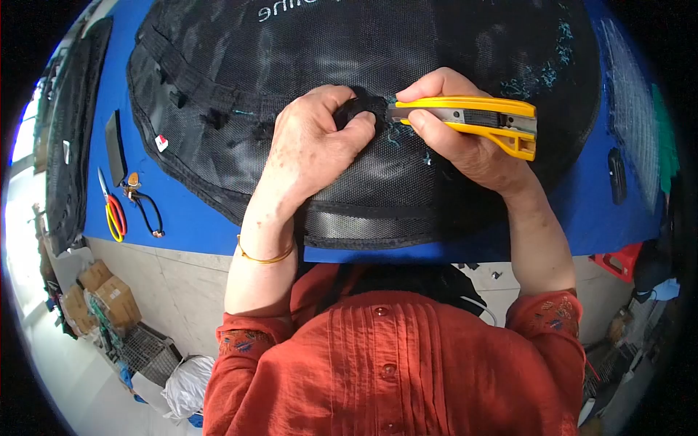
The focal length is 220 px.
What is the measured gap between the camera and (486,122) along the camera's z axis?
119mm

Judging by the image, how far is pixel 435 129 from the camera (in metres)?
0.15

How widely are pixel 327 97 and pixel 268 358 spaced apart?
0.799 feet

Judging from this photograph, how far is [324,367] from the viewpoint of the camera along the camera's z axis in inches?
6.34

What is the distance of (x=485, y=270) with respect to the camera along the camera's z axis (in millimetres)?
1017

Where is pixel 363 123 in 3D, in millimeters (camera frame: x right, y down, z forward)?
(15, -90, 177)

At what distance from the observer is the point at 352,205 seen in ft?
0.79

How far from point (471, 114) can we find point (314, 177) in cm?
13.0

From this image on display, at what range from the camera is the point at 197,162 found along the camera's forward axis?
22.4cm

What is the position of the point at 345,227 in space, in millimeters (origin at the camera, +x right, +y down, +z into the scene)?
(0, 1, 255)

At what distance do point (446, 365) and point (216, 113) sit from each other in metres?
0.36

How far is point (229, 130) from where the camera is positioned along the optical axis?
0.21m

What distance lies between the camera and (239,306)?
0.26 m

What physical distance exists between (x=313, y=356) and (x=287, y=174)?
155 millimetres

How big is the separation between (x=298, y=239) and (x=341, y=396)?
0.616 ft

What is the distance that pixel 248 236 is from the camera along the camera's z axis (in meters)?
0.20

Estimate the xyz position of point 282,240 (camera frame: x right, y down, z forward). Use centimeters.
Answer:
(-6.8, 1.4, 23.1)

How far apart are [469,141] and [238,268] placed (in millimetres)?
268
